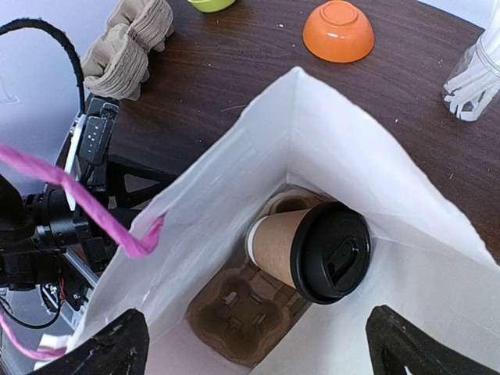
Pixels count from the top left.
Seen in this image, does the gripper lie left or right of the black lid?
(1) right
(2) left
(2)
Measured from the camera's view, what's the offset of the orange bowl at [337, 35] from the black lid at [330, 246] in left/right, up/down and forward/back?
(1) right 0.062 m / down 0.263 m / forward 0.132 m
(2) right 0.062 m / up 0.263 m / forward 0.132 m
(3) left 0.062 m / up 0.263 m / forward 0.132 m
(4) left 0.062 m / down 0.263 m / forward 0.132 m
(2)
